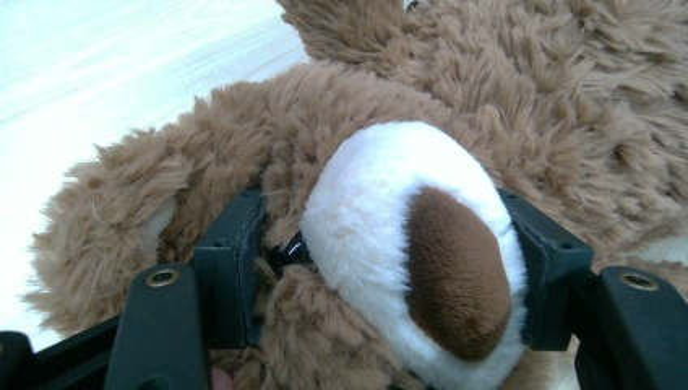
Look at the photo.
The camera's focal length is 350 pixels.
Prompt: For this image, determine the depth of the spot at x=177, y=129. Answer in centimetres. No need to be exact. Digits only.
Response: 9

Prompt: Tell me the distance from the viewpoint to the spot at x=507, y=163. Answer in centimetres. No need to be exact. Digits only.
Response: 10

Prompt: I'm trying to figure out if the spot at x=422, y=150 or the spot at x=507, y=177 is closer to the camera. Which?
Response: spot at x=422, y=150

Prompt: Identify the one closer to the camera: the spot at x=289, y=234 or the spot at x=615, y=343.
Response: spot at x=615, y=343

